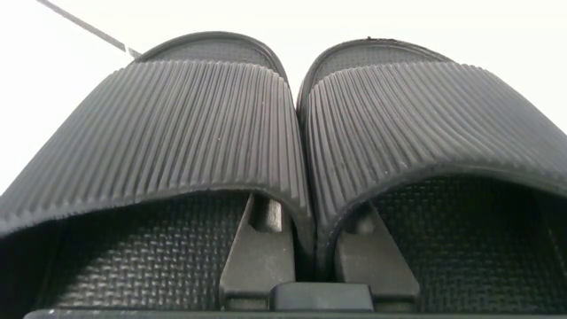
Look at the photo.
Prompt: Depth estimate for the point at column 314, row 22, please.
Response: 37.6 centimeters

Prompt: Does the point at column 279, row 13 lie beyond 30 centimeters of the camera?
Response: yes

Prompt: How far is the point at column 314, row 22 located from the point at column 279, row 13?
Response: 5.0 centimeters

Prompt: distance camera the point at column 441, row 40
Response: 36.3 centimeters

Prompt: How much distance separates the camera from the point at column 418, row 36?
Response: 36.6 centimeters

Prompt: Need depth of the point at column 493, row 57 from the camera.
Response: 34.9 centimeters

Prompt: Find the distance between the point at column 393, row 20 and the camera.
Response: 37.9 centimeters

